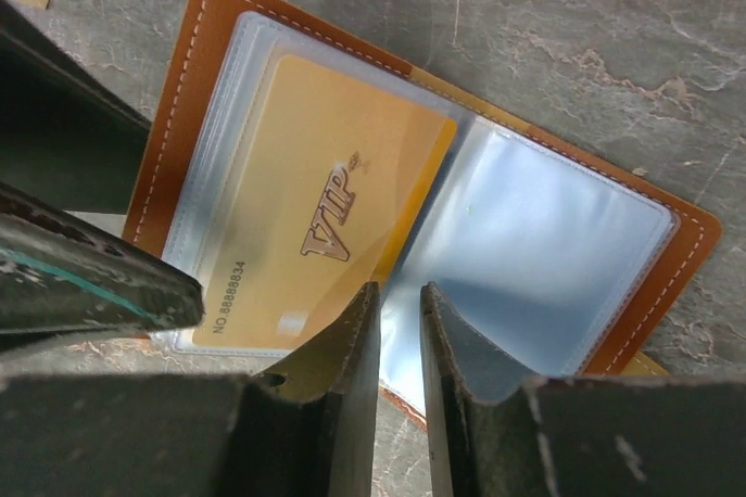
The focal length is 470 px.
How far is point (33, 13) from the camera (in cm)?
23.6
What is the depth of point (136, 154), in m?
0.128
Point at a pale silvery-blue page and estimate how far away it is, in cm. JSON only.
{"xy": [534, 238], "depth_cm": 14.0}
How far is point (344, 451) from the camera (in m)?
0.067
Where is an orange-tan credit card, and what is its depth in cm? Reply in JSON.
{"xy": [317, 216], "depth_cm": 13.3}
